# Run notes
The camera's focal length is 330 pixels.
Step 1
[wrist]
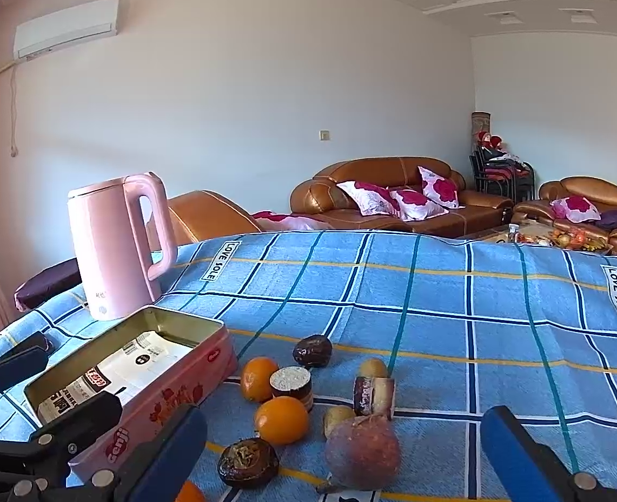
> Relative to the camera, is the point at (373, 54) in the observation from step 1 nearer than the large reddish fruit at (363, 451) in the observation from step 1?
No
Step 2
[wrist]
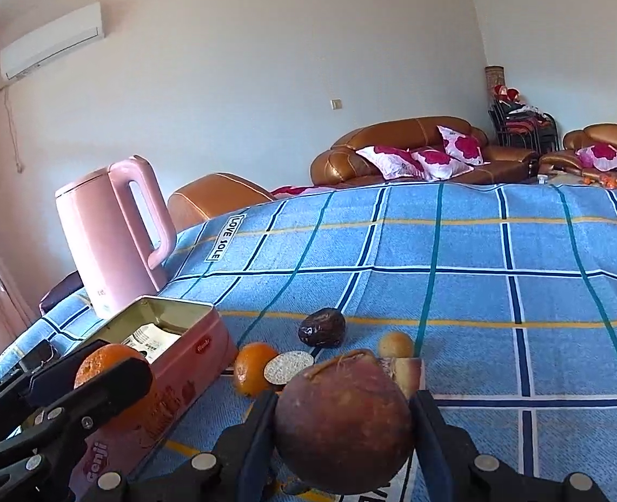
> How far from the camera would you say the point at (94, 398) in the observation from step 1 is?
12.1 cm from the camera.
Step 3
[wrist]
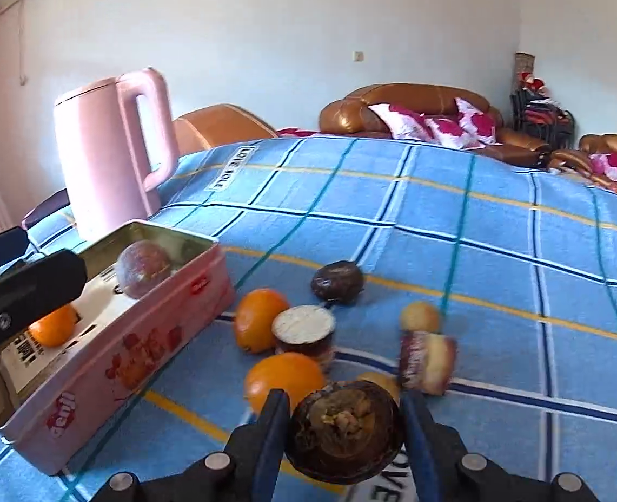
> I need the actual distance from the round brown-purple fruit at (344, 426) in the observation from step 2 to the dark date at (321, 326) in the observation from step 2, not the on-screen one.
Just about 16.3 cm.
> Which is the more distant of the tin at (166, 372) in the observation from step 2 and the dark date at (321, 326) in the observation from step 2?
That would be the dark date.
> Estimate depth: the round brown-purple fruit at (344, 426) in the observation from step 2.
8.4 cm.
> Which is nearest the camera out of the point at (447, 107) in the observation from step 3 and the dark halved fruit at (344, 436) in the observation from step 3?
It looks like the dark halved fruit at (344, 436) in the observation from step 3 is nearer.
